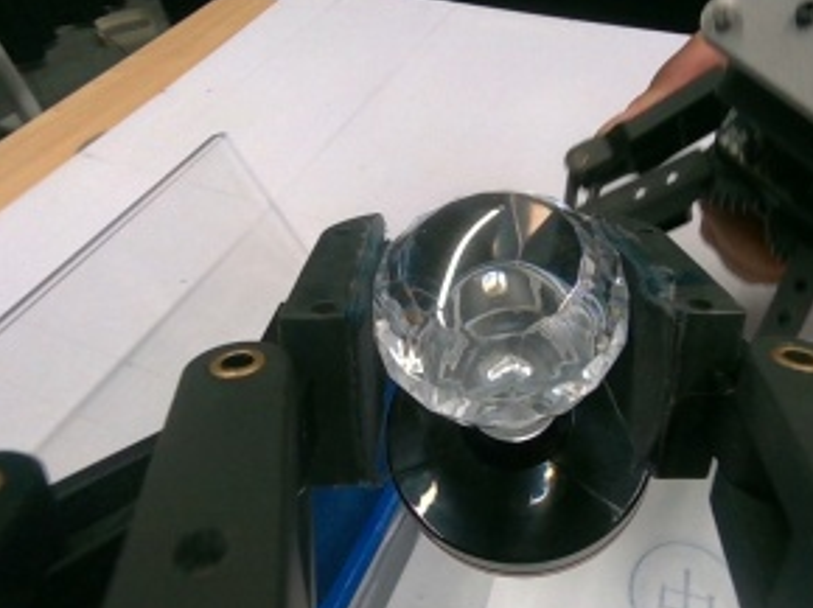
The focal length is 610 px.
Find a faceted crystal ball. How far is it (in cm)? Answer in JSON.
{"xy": [500, 284], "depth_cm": 9.5}
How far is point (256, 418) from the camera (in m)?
0.067
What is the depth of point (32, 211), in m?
0.358
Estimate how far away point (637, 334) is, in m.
0.093
